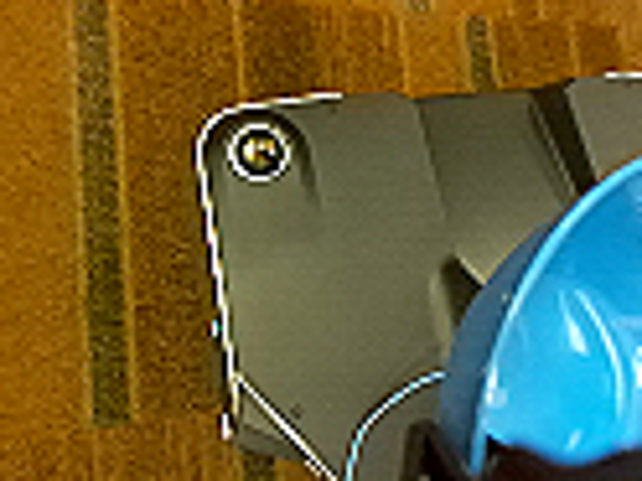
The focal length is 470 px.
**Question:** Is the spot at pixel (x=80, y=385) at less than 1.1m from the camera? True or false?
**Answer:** true

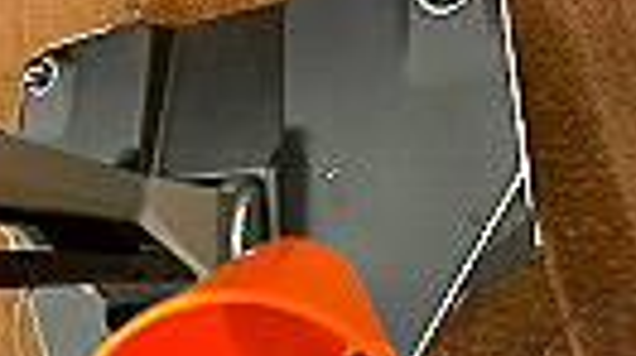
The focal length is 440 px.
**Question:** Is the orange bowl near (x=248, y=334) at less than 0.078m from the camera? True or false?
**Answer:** false

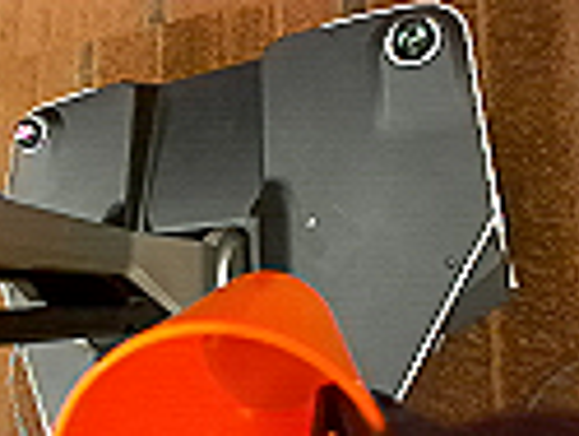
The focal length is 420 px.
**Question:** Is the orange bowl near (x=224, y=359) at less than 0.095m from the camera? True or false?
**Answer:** false

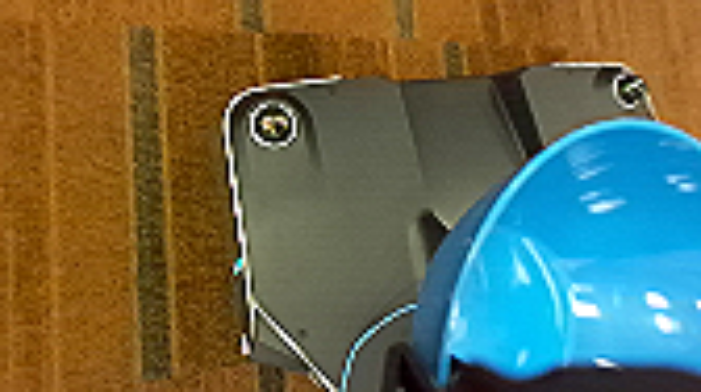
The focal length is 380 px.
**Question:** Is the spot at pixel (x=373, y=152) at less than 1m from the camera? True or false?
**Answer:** true

